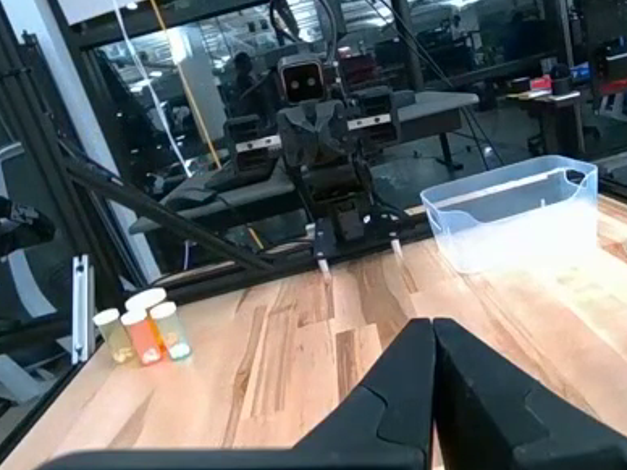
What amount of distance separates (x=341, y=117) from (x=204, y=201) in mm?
625

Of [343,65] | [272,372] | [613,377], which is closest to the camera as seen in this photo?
[613,377]

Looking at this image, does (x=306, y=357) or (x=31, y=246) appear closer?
(x=306, y=357)

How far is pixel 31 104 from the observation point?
70.7 centimetres

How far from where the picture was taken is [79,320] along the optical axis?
0.716 meters

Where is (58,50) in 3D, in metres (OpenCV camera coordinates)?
(-1.581, -1.159, 3.551)

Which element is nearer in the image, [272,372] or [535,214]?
[272,372]

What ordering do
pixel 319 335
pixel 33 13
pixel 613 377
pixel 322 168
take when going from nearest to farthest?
pixel 613 377, pixel 319 335, pixel 322 168, pixel 33 13

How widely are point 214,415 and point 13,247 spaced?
0.502 m

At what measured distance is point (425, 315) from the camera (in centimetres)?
52.4

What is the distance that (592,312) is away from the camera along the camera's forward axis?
1.424ft

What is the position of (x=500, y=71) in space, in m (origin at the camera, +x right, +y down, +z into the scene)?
(1.278, -1.118, 3.451)

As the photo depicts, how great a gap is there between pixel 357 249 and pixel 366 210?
0.064 meters

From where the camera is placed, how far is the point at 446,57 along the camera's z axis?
136.91 inches

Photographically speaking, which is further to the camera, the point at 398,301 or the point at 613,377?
the point at 398,301

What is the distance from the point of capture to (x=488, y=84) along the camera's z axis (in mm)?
3465

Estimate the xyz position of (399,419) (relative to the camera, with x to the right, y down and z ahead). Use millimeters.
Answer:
(11, 22, 62)

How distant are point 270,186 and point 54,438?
73.7cm

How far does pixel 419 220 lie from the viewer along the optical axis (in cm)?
78.1

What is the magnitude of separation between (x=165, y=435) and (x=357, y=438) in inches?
17.78

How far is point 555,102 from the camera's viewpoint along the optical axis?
87.95 inches

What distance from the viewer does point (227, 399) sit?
49.1 cm

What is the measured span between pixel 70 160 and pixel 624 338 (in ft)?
2.224
